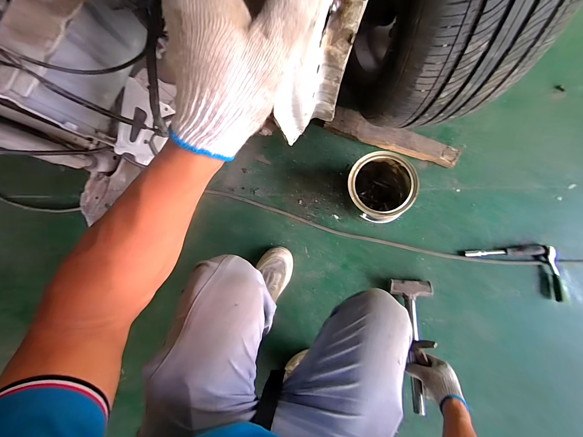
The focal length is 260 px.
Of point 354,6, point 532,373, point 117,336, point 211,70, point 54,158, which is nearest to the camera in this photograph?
point 211,70

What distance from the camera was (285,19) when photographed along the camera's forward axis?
0.157 m

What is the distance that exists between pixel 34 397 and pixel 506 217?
37.71 inches

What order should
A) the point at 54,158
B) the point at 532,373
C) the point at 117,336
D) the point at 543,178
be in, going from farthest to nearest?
the point at 543,178 → the point at 532,373 → the point at 54,158 → the point at 117,336

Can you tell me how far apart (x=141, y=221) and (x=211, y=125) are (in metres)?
0.101

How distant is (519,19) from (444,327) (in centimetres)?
70.0

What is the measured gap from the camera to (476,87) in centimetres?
40.6

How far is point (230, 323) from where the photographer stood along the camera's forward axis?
0.325 m

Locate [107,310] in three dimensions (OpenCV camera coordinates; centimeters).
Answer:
(-17.4, 8.7, 24.4)

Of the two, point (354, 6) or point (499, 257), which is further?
point (499, 257)

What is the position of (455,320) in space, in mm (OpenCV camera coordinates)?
(463, 289, 730)

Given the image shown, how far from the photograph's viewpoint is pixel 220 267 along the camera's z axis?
0.347 metres

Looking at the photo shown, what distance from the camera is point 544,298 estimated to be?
0.675 meters

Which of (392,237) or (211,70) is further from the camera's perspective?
(392,237)

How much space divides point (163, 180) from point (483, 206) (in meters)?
0.847

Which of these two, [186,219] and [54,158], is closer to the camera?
[186,219]

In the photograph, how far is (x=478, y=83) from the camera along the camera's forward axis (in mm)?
400

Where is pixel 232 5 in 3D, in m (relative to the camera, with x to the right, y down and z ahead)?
(-0.034, -0.121, 0.147)

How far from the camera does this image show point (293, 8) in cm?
15.6

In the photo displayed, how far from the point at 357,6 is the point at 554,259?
825 millimetres

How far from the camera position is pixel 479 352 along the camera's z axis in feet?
2.378

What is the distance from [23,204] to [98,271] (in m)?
1.142

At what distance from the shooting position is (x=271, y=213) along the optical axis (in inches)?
32.06
